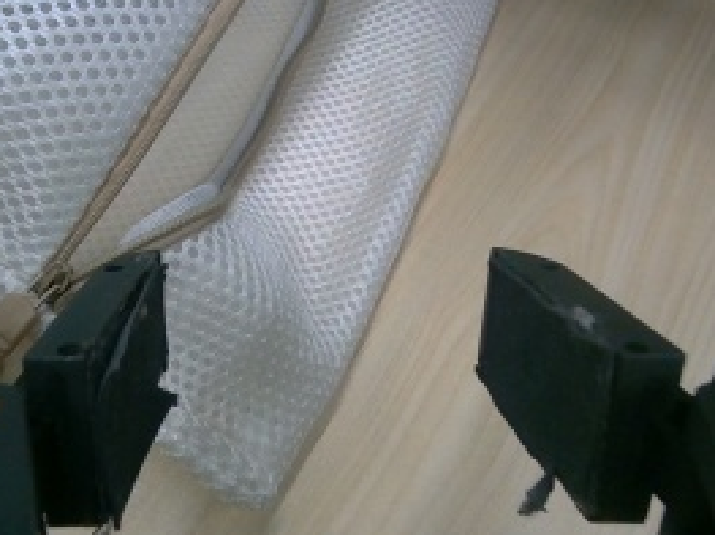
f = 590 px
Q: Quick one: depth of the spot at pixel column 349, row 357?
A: 18.0cm.
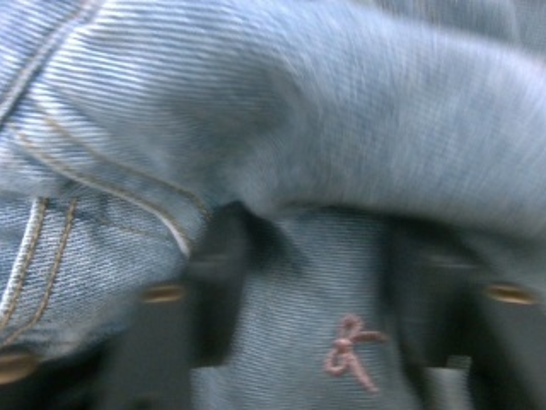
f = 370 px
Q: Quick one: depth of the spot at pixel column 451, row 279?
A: 7.1cm.
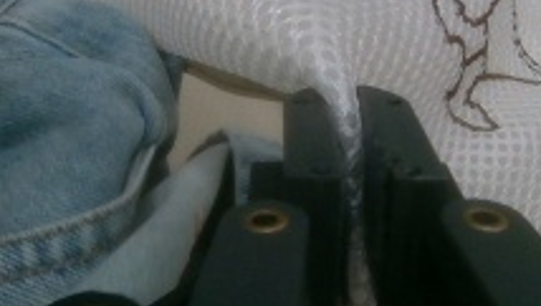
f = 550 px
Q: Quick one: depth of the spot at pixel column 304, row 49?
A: 11.9cm.
